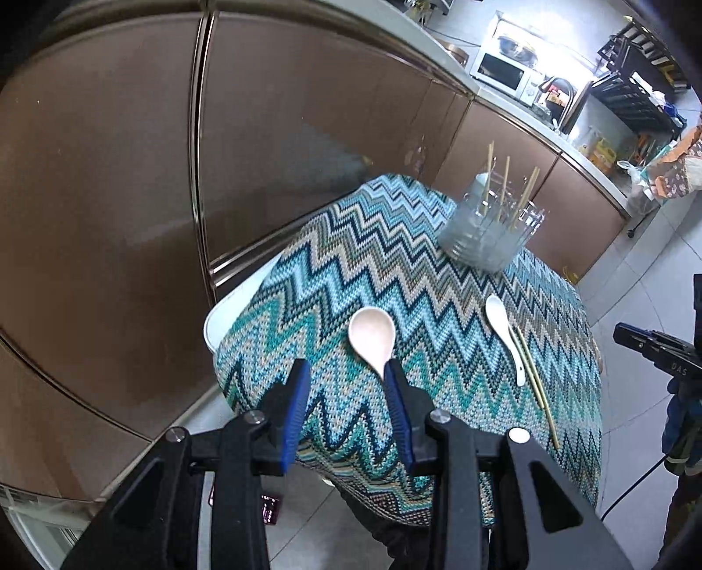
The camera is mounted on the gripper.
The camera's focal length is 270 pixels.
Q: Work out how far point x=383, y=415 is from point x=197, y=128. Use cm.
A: 31.1 cm
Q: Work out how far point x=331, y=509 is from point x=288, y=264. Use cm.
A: 77.4 cm
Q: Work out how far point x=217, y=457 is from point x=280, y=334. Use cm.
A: 18.5 cm
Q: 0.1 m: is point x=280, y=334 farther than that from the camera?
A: yes
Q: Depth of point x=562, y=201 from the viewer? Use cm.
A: 85.8 cm
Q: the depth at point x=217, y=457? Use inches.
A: 2.4 in
